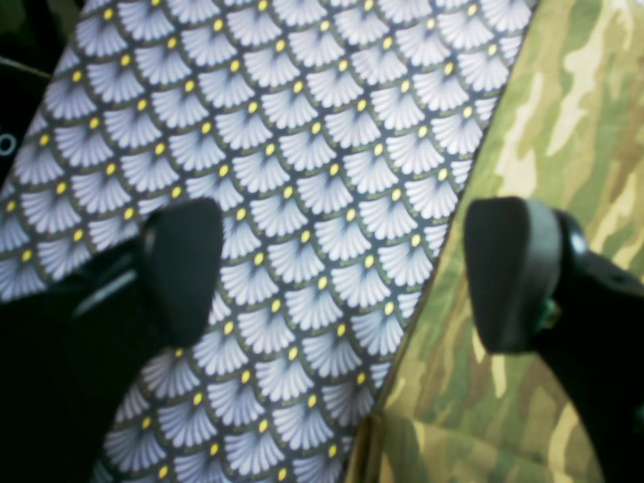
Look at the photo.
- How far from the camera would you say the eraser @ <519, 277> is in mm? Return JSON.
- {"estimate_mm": null}
- Checking: how far is the point at <208, 142> from my camera right now in mm? Return JSON.
- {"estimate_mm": 212}
